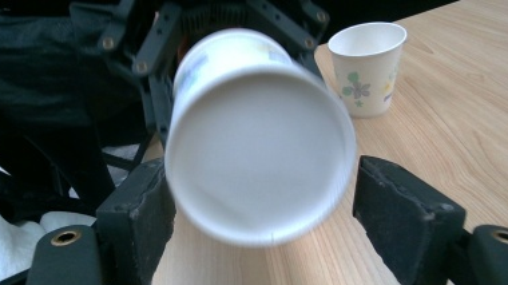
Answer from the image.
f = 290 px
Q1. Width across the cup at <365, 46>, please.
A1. 6.0 cm.

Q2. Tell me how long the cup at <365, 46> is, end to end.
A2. 10.1 cm.

